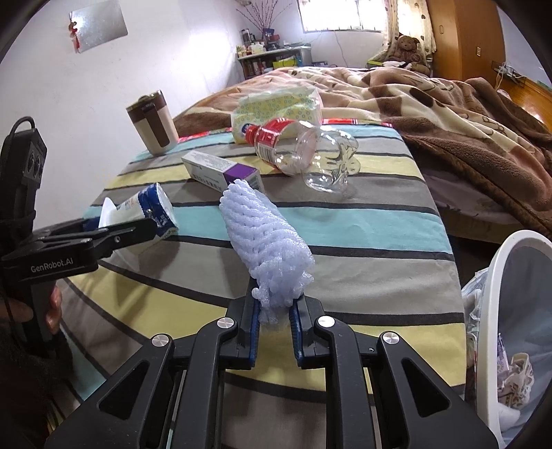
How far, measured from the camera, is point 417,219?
154 mm

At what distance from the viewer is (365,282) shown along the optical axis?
0.13 m

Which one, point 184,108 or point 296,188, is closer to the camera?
point 296,188

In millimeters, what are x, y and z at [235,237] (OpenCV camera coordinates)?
(-21, 5, 125)

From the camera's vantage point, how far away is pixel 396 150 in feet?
0.76

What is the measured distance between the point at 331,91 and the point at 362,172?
0.66 meters

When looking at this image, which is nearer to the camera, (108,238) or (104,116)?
(108,238)

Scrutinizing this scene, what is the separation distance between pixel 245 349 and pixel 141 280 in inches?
6.05

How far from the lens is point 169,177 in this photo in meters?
0.30

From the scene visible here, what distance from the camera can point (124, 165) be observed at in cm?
104.6

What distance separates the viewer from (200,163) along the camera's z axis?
0.734 feet

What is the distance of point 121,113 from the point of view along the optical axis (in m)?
0.91

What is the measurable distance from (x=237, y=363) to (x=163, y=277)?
0.13m

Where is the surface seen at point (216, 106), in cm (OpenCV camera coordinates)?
(-18.0, -40.3, 60.2)

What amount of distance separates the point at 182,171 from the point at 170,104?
139.0 cm

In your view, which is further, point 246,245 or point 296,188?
point 296,188

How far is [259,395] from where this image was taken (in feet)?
0.31
